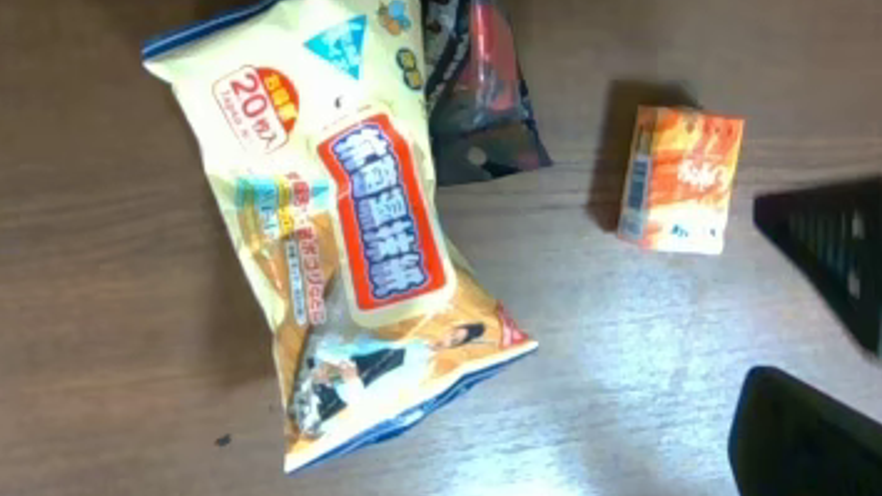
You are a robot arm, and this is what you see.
Which border of the image, right or left, is farther from the snack bag located at x=292, y=76?

right

When the gripper slides sideways to push the packet located at x=479, y=108, which side of the gripper leads, right or left, from the camera's view?

right

